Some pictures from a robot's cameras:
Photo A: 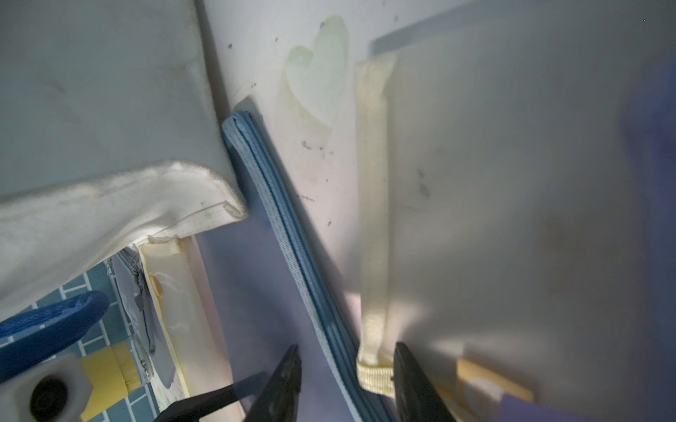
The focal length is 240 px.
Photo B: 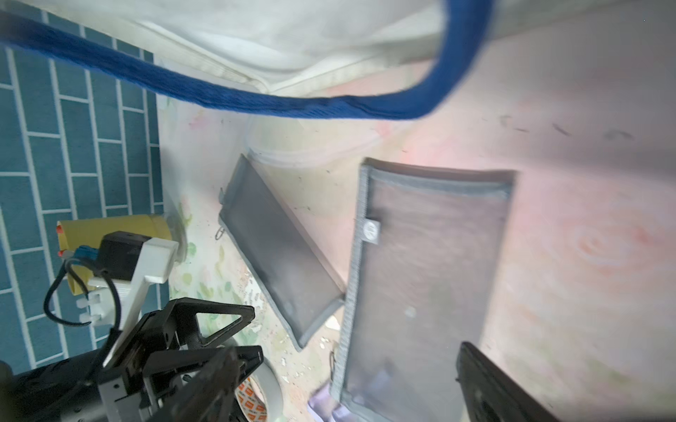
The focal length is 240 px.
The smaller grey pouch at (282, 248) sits 31 cm from the camera.
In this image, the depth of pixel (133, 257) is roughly 18 cm.
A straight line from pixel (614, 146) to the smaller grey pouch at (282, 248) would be 30 cm long.
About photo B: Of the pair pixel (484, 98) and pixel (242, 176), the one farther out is pixel (242, 176).
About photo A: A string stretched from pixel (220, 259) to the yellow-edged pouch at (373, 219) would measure 13 cm.
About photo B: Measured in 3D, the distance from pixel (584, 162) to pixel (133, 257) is 31 cm.
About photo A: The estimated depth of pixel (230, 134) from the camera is 12 cm.
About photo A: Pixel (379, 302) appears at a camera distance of 9 cm.
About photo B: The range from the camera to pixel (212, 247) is 42 cm.
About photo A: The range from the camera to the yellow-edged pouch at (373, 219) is 8 cm.
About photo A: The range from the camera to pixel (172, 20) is 11 cm.
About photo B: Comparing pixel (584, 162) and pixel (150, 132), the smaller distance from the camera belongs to pixel (584, 162).
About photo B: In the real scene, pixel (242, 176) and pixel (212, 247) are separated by 15 cm, point to point.
